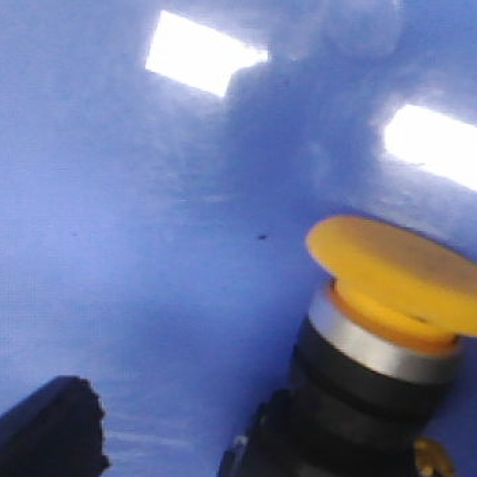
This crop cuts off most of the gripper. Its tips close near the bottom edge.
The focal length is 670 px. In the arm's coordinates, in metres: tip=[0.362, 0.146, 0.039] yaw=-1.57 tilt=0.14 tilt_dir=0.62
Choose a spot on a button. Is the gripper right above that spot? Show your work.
Button: at (373, 401)
Where the gripper would land: (297, 441)
Gap right in the image ≈ 0.012 m
Gap up in the image ≈ 0.010 m
Image right, in the arm's axes = (cos(yaw), sin(yaw)) = (cos(-1.57), sin(-1.57)) = (0.001, -1.000)
Image up, in the arm's axes = (-sin(yaw), cos(yaw)) = (1.000, 0.001)
Move = gap right · image right + gap up · image up = 0.012 · (0.001, -1.000) + 0.010 · (1.000, 0.001) = (0.010, -0.012) m
Target = tip + move = (0.362, 0.146) + (0.010, -0.012) = (0.372, 0.134) m
Length of the move = √(0.010² + (-0.012)²) = 0.016 m
Lined up (within 0.02 m)? 0.016 < 0.02, so yes
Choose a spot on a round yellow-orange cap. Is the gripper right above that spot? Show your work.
Round yellow-orange cap: at (407, 276)
Where the gripper would land: (297, 441)
Gap right in the image ≈ 0.017 m
Gap up in the image ≈ 0.032 m
Image right, in the arm's axes = (cos(yaw), sin(yaw)) = (cos(-1.57), sin(-1.57)) = (0.001, -1.000)
Image up, in the arm's axes = (-sin(yaw), cos(yaw)) = (1.000, 0.001)
Move = gap right · image right + gap up · image up = 0.017 · (0.001, -1.000) + 0.032 · (1.000, 0.001) = (0.032, -0.017) m
Target = tip + move = (0.362, 0.146) + (0.032, -0.017) = (0.394, 0.129) m
Length of the move = √(0.032² + (-0.017)²) = 0.036 m
Lined up (within 0.02 m)? 0.036 ≥ 0.02, so no
